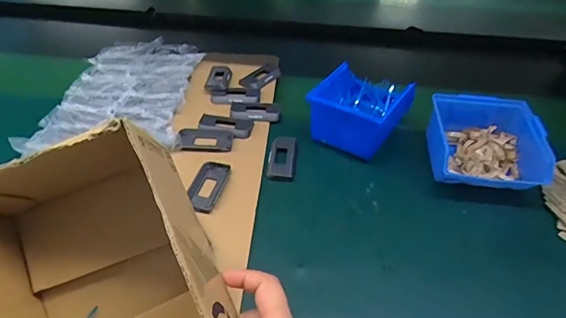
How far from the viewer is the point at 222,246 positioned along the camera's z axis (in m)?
0.446

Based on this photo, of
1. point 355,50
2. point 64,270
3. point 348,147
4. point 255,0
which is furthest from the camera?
point 255,0

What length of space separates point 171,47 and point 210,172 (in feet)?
1.110

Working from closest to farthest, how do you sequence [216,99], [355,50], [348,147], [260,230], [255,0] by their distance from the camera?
[260,230] → [348,147] → [216,99] → [355,50] → [255,0]

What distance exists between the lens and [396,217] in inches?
19.42

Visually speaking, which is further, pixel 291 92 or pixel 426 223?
pixel 291 92

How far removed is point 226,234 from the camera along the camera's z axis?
0.457 m

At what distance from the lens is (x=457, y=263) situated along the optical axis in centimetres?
47.5

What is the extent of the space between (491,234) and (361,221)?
14.6 cm

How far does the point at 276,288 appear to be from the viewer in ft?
1.076

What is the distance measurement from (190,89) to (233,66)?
0.098m

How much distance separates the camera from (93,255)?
34.5 centimetres

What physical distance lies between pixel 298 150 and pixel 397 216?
0.155 metres

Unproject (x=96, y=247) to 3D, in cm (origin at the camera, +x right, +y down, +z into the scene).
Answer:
(-15.4, 7.3, 34.5)

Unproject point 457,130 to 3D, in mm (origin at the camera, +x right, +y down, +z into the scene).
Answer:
(235, -38, 565)

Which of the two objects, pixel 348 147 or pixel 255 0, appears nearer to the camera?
pixel 348 147

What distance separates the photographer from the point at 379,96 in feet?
2.049

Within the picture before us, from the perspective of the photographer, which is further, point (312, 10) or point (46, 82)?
point (312, 10)

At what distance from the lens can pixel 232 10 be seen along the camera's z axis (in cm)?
143.2

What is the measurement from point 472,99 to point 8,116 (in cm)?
68.4

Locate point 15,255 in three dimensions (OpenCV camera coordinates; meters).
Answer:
(-0.218, 0.078, 0.341)

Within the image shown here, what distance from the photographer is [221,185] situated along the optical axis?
51.4 centimetres

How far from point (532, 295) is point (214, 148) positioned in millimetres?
408
